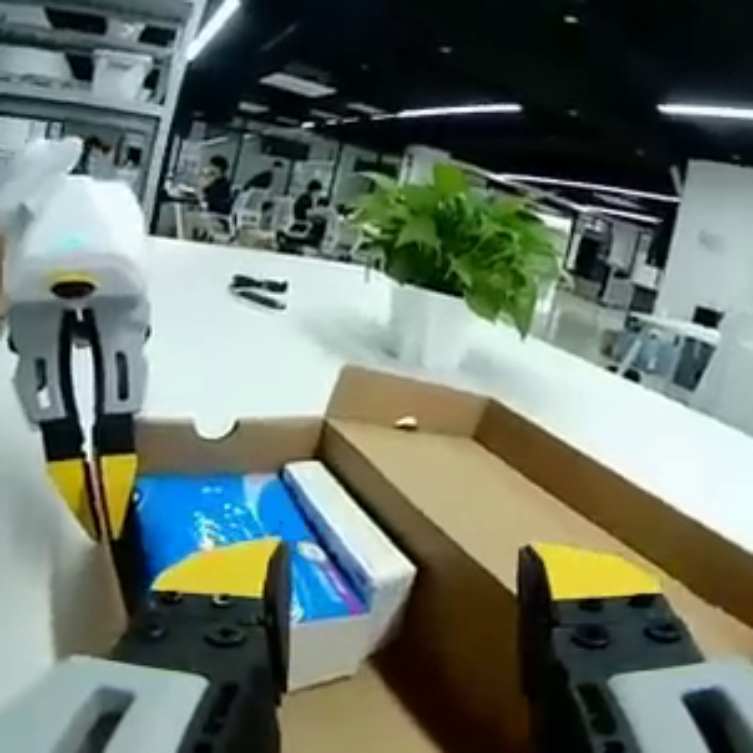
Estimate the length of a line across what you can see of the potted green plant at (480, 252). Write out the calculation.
True size ≈ 26.2 cm
Edges: (392, 277), (548, 233)
Size in pixels = √((548 − 392)² + (277 − 233)²) = 162 px
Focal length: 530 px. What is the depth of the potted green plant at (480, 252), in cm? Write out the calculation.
Depth = focal length × true size / size in pixels = 530 × 26.2 / 162 = 85.7 cm
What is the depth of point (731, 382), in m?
0.991
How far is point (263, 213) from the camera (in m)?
5.185
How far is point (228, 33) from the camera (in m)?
4.354
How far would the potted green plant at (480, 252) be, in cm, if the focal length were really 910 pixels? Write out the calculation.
Depth = focal length × true size / size in pixels = 910 × 26.2 / 162 = 147.2 cm
